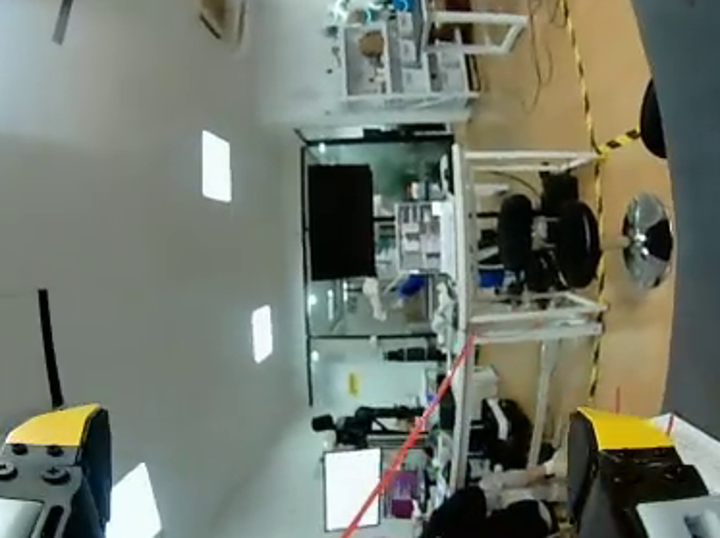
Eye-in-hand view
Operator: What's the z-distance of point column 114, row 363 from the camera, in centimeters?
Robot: 206.3 cm
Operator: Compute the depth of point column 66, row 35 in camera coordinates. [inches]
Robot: 56.7 in
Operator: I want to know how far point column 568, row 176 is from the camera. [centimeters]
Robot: 202.0 cm
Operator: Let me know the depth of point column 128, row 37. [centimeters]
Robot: 199.8 cm
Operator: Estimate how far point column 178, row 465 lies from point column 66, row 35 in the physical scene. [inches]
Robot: 118.5 in
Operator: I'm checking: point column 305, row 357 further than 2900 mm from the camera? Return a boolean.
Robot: true
